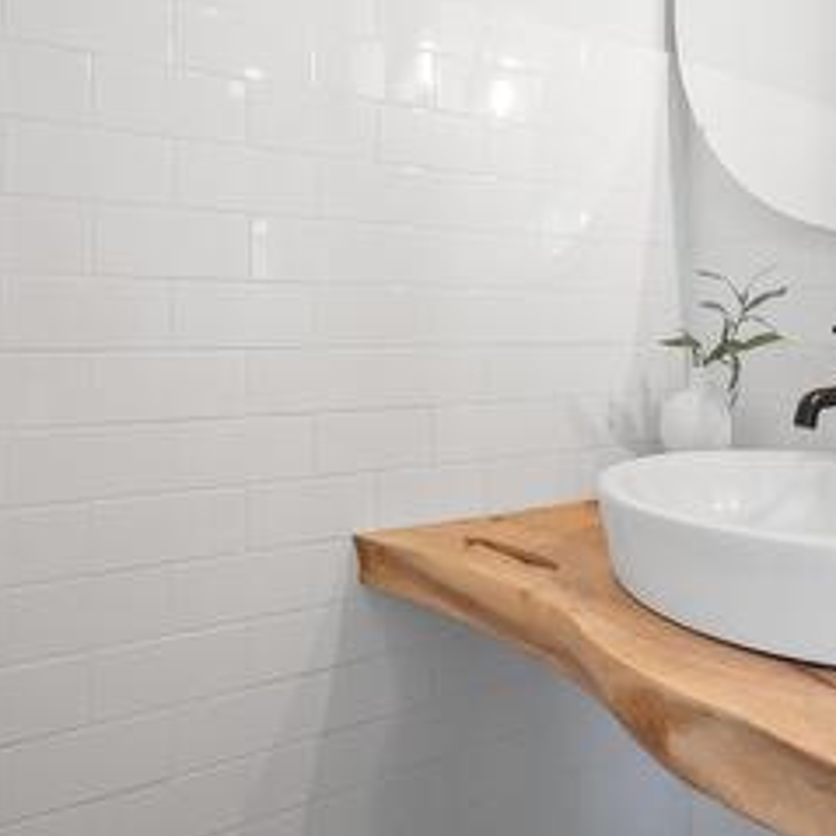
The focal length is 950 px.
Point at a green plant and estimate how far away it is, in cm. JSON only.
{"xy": [732, 327], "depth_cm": 128.1}
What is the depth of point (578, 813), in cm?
131.2
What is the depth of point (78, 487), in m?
0.950
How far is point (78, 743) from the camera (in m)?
0.953
